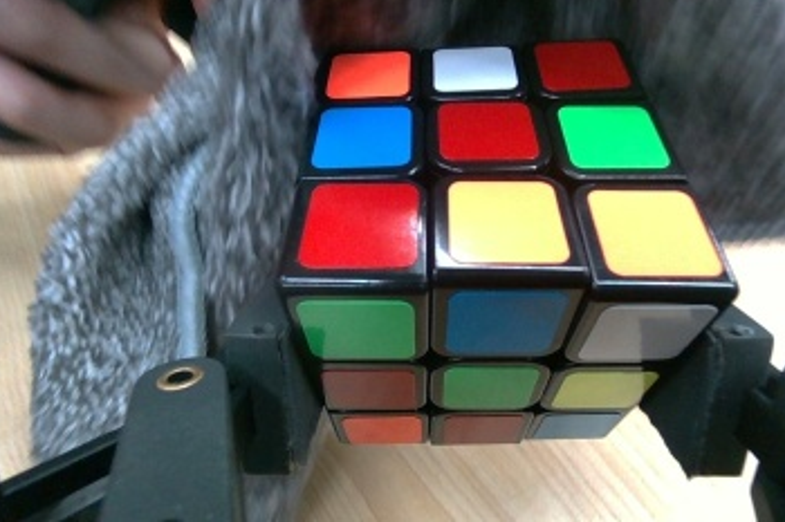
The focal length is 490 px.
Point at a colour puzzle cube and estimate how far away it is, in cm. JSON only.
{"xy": [505, 272], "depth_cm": 6.7}
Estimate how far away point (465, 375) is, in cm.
8.4
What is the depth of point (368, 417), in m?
0.096
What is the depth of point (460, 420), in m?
0.097
